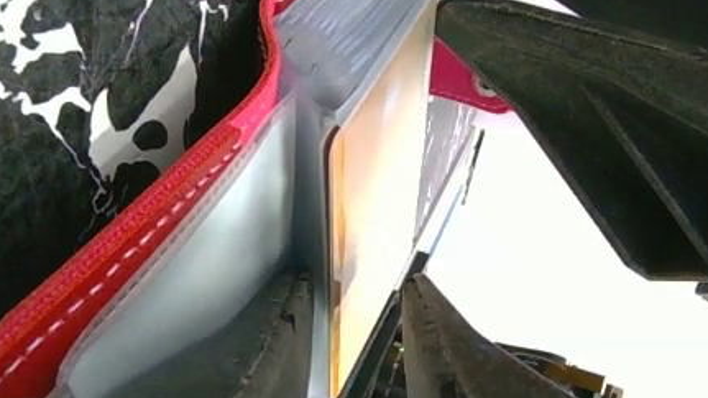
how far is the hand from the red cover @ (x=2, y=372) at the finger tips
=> ~8.6 cm.
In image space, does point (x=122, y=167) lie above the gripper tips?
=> Yes.
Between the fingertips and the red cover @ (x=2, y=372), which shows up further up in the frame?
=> The fingertips.
